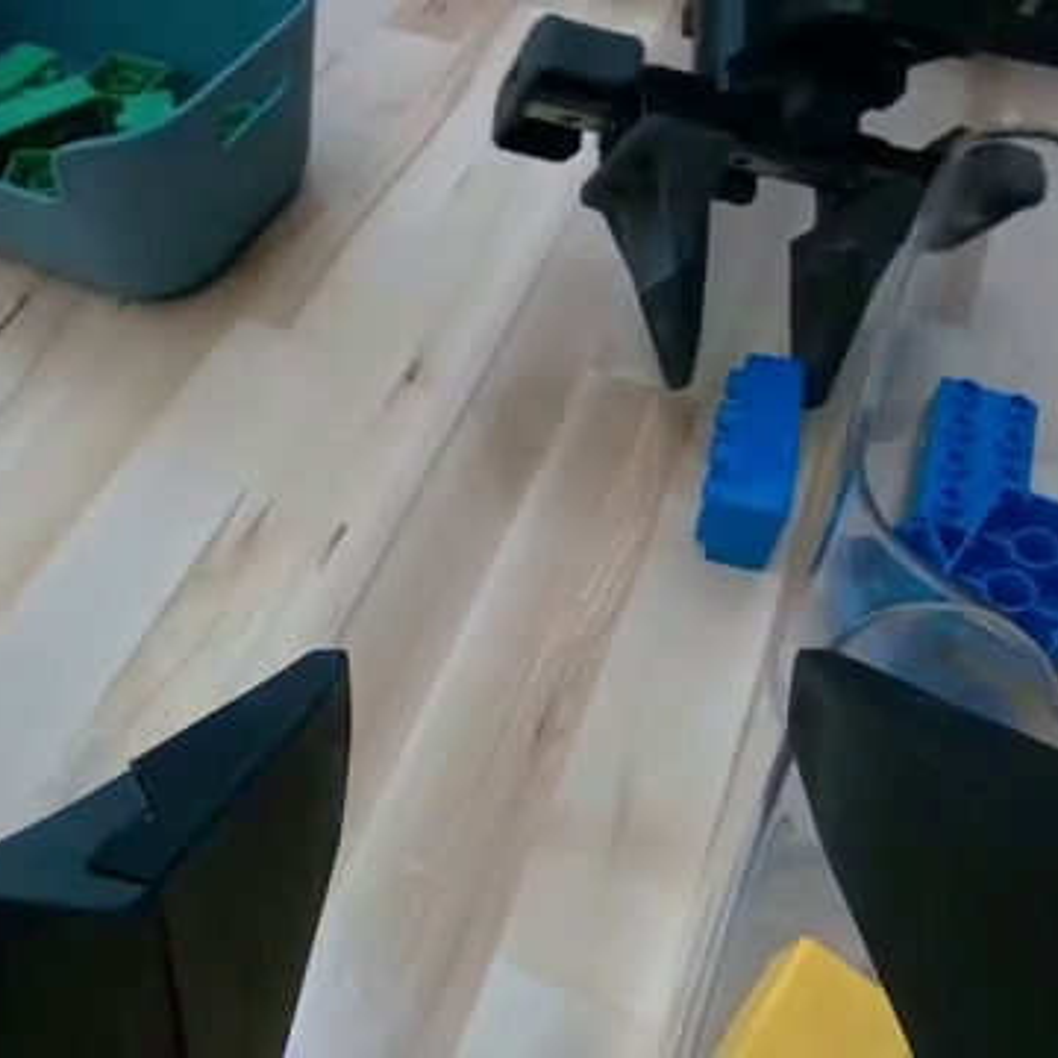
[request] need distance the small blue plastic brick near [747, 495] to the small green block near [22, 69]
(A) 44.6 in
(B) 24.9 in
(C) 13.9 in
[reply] C
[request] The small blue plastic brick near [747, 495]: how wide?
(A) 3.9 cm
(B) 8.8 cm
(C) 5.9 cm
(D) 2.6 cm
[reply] D
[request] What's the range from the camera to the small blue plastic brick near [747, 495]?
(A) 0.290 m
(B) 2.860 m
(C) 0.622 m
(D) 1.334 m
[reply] A
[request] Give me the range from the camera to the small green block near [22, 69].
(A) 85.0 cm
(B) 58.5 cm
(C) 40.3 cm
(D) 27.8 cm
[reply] C
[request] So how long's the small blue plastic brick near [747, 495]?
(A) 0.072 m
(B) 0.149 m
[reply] A
